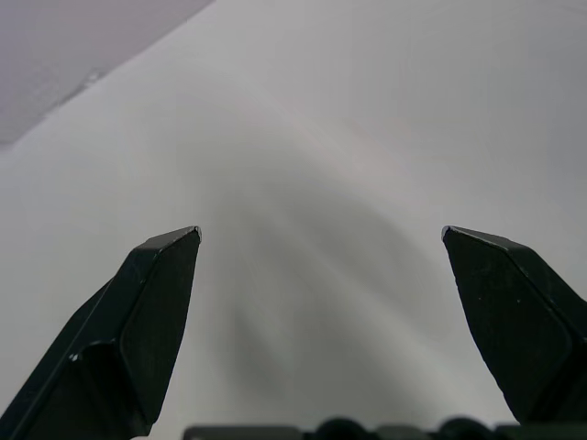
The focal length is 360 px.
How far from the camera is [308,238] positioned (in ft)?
0.591

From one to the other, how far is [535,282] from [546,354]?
0.013 metres

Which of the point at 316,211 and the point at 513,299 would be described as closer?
the point at 513,299

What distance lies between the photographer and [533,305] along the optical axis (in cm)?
6.6

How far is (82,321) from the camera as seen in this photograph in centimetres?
6.2

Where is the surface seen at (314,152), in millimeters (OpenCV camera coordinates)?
(12, -39, 206)

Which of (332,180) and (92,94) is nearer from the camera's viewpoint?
(332,180)

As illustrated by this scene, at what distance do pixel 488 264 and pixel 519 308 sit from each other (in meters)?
0.013

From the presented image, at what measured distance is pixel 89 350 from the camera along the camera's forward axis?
5.7 cm

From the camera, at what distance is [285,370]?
0.488 ft

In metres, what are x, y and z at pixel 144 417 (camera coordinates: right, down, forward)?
(-0.027, 0.036, 0.066)

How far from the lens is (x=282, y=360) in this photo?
15.1 cm

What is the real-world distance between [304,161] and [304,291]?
7.6 centimetres

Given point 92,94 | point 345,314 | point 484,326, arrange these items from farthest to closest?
point 92,94 > point 345,314 > point 484,326

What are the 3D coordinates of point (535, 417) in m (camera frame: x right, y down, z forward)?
(0.045, 0.036, 0.066)

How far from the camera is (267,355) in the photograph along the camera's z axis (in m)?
0.153

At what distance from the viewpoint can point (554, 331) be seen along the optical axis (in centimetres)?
6.1

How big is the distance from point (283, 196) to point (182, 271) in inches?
4.43

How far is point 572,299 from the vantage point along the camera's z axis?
64mm

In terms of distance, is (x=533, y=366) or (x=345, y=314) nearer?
(x=533, y=366)

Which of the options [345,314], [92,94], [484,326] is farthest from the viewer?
[92,94]

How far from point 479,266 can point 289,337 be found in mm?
94

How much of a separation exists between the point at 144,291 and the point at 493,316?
0.237 feet
